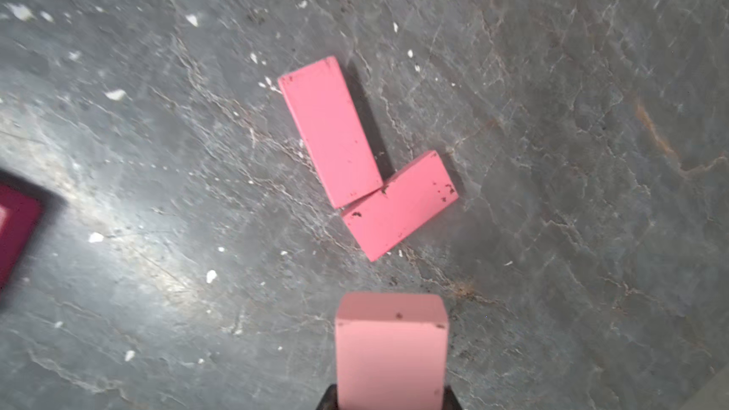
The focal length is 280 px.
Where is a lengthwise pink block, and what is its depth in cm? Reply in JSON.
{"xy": [391, 328], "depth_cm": 7.2}
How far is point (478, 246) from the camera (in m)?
0.184
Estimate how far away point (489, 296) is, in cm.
19.5
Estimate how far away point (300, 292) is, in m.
0.162
